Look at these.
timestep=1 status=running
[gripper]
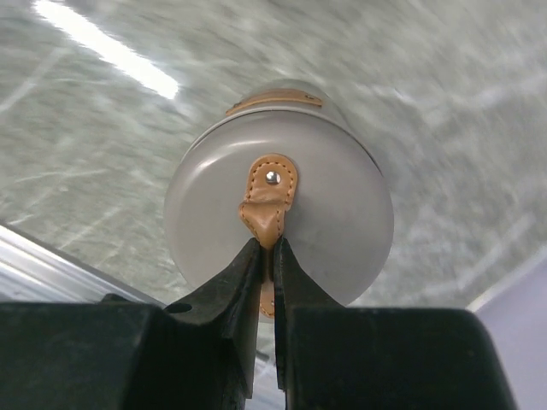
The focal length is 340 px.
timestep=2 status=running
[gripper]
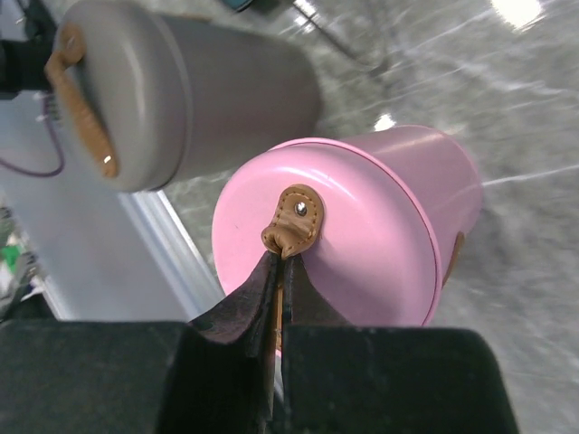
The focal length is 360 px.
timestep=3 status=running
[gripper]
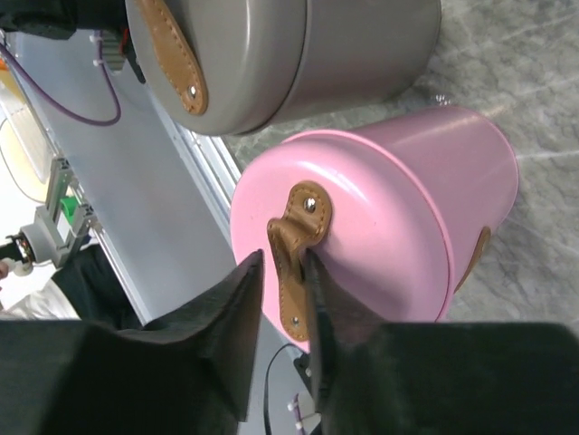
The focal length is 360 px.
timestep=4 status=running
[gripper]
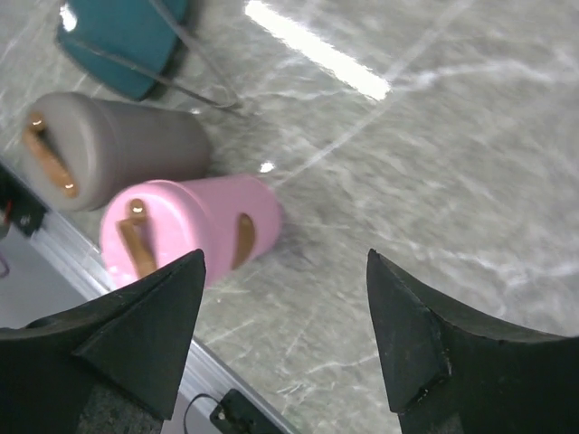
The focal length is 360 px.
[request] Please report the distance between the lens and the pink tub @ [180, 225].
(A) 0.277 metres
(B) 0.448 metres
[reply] (A)
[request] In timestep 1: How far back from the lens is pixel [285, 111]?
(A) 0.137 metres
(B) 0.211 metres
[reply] (A)
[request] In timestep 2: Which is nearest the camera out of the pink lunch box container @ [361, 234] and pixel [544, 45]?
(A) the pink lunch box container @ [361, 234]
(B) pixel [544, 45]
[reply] (A)
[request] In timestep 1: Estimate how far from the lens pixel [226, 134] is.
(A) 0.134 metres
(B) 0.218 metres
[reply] (A)
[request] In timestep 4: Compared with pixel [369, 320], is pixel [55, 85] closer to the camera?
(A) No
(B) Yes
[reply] (A)
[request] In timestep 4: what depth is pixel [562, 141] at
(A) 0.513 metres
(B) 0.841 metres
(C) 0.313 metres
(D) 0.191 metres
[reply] (C)
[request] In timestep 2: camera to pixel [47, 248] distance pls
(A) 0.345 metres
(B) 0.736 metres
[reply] (B)
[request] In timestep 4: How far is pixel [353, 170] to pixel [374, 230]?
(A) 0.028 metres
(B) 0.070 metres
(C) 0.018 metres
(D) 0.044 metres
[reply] (B)
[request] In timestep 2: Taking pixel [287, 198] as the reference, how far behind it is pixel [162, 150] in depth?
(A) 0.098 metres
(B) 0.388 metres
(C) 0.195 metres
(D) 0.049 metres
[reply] (D)
